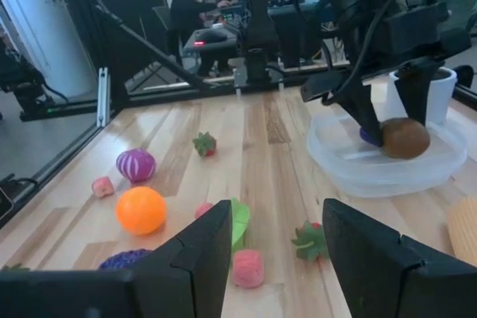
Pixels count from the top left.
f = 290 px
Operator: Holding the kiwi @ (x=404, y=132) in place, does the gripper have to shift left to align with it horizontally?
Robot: no
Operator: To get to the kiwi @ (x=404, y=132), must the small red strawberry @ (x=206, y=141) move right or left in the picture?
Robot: right
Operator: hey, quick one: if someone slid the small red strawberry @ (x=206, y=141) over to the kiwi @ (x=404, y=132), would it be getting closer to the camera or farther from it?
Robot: closer
